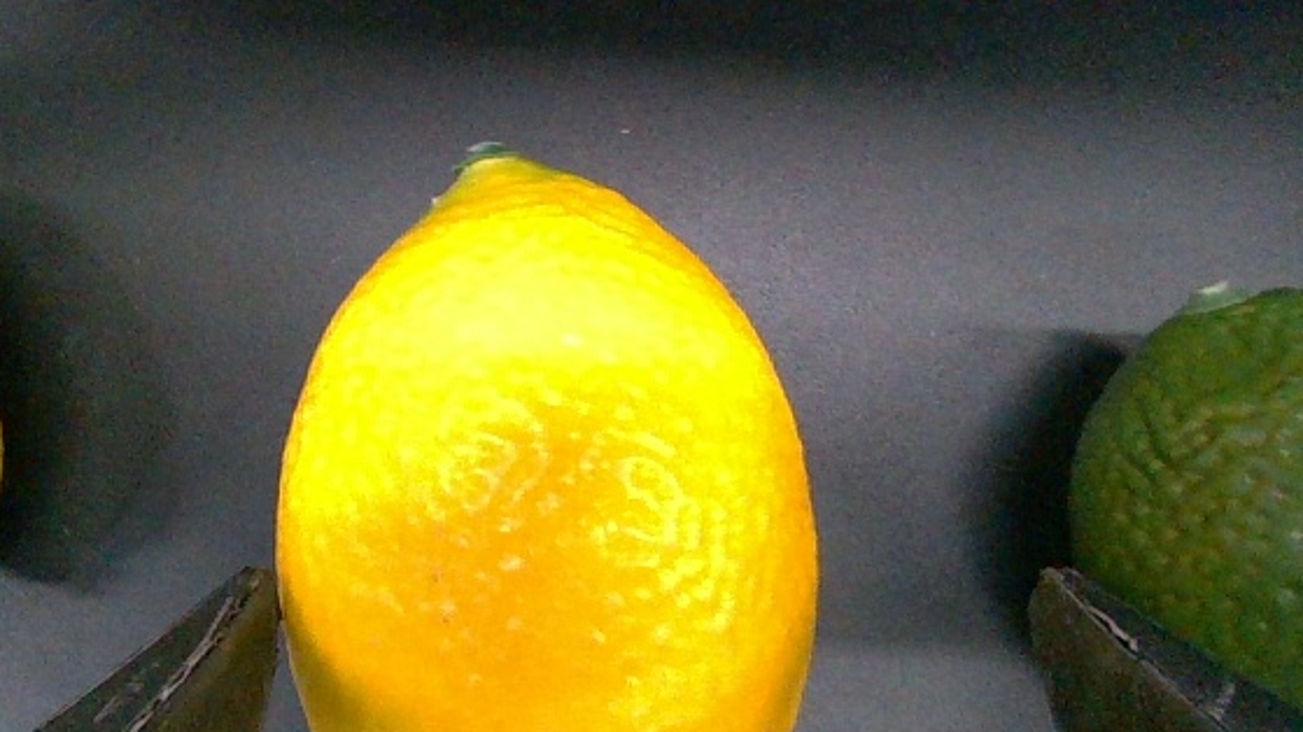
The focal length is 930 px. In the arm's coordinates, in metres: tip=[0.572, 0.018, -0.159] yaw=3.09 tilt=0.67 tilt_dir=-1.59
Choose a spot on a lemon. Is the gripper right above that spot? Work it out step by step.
Lemon: at (548, 546)
Where the gripper would land: (645, 604)
Gap right in the image ≈ -0.010 m
Gap up in the image ≈ 0.006 m
Image right, in the arm's axes = (cos(yaw), sin(yaw)) = (cos(3.09), sin(3.09)) = (-0.999, 0.052)
Image up, in the arm's axes = (-sin(yaw), cos(yaw)) = (-0.052, -0.999)
Move = gap right × image right + gap up × image up = -0.010 × (-0.999, 0.052) + 0.006 × (-0.052, -0.999) = (0.010, -0.007) m
New position = tip + move = (0.572, 0.018) + (0.010, -0.007) = (0.582, 0.011) m
Length of the move = √(0.010² + (-0.007)²) = 0.012 m
Lined up (within 0.02 m)? 0.012 < 0.02, so yes
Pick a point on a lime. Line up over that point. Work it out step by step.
Lime: at (1215, 479)
Where the gripper would land: (645, 604)
Gap right in the image ≈ 0.068 m
Gap up in the image ≈ 0.016 m
Image right, in the arm's axes = (cos(yaw), sin(yaw)) = (cos(3.09), sin(3.09)) = (-0.999, 0.052)
Image up, in the arm's axes = (-sin(yaw), cos(yaw)) = (-0.052, -0.999)
Move = gap right × image right + gap up × image up = 0.068 × (-0.999, 0.052) + 0.016 × (-0.052, -0.999) = (-0.069, -0.012) m
New position = tip + move = (0.572, 0.018) + (-0.069, -0.012) = (0.503, 0.006) m
Length of the move = √((-0.069)² + (-0.012)²) = 0.070 m
Lined up already (within 0.02 m)? 0.070 ≥ 0.02, so no
